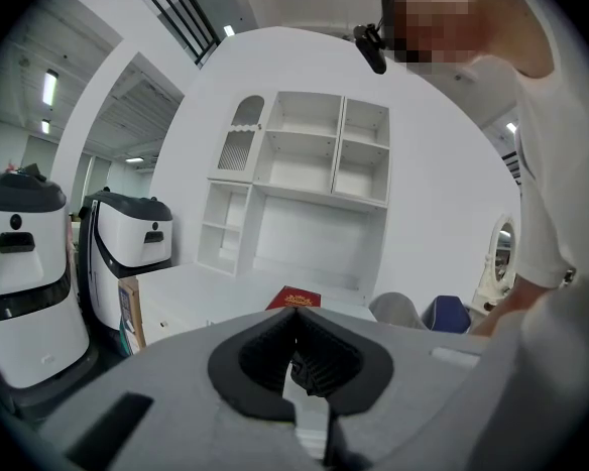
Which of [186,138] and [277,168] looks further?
[186,138]

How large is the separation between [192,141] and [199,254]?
1045mm

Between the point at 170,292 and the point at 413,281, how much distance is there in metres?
1.36

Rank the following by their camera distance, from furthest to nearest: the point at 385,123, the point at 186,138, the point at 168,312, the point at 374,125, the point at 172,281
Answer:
the point at 186,138 → the point at 374,125 → the point at 385,123 → the point at 172,281 → the point at 168,312

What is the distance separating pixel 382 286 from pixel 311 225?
63.4 centimetres

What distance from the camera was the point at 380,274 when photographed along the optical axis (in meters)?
0.91

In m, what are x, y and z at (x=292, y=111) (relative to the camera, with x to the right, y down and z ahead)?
(-0.011, -0.868, 0.890)

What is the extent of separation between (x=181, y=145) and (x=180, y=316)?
145.9cm

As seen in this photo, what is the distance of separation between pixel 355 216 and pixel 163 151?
1864 mm

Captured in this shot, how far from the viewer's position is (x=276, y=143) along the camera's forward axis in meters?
0.86

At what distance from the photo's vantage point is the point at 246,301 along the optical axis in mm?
568

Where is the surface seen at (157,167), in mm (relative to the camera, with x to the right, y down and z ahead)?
(-1370, -675, 1148)

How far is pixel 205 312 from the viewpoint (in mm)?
434

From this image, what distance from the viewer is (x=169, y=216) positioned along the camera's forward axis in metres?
0.93

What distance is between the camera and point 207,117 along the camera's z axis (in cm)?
105.9

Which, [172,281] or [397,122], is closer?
[172,281]

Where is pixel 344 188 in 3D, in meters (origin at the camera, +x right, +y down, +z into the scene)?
(0.319, -0.303, 0.924)

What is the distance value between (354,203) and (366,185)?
0.28m

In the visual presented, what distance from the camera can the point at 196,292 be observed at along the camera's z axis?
52.4cm

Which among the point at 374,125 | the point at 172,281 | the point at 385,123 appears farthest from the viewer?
the point at 374,125

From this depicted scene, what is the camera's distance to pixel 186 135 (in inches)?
42.99

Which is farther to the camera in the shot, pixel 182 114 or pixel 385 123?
pixel 182 114

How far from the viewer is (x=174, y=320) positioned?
43.2 centimetres
